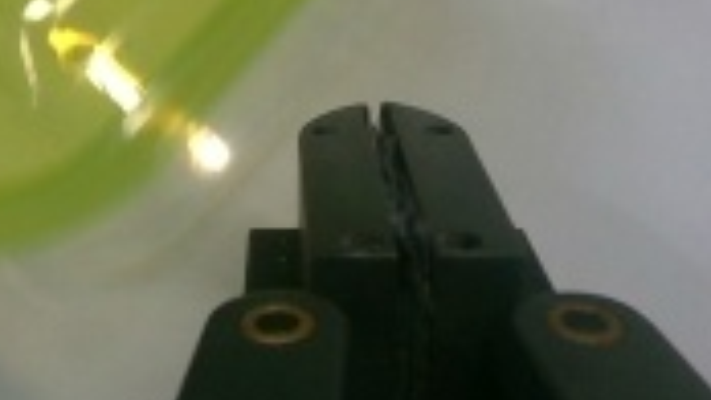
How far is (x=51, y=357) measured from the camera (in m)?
0.13

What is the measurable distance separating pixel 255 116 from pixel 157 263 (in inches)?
1.09

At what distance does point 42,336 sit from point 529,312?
87mm

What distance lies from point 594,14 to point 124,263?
0.296ft

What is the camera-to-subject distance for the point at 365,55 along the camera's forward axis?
0.15 metres

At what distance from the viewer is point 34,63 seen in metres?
0.15

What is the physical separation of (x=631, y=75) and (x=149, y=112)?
0.261 ft

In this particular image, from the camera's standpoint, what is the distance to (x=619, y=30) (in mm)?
154

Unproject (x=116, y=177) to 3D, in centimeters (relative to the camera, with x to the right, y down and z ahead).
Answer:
(-3.5, -0.3, 13.0)

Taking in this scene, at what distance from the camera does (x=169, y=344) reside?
132 mm

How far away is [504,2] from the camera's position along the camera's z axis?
0.16 metres

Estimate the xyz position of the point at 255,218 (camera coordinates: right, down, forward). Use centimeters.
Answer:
(-1.4, 0.2, 12.7)

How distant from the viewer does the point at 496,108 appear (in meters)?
0.15

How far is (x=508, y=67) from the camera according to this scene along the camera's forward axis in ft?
0.50

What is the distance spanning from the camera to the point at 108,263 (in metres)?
0.13

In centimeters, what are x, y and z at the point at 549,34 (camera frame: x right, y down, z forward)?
(3.3, -2.9, 15.4)

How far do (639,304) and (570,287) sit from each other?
10 millimetres
